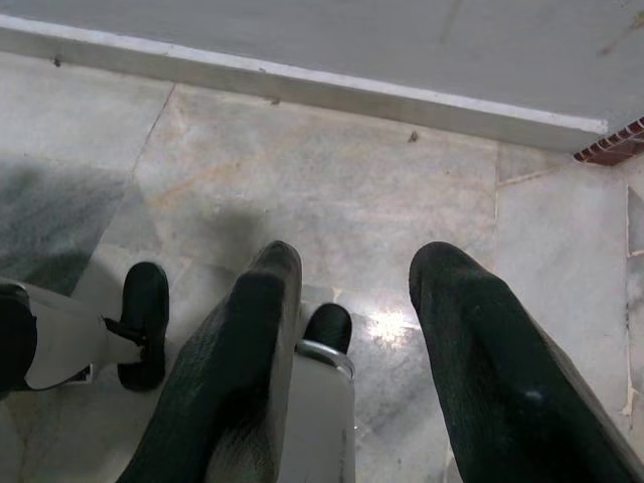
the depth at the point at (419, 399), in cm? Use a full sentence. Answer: From the lens, the point at (419, 399) is about 61.4 cm away.
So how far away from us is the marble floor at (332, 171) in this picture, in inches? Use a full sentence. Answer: The camera sees the marble floor at (332, 171) at a depth of 26.3 in.
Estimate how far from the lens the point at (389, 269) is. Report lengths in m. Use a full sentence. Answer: From the viewpoint of this photo, the point at (389, 269) is 0.647 m away.
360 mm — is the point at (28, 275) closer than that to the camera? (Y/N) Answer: N.
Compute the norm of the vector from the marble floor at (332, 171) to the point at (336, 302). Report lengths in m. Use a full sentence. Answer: The real-world distance between the marble floor at (332, 171) and the point at (336, 302) is approximately 0.212 m.
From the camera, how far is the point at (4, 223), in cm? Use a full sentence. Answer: The z-distance from the camera to the point at (4, 223) is 66.7 cm.
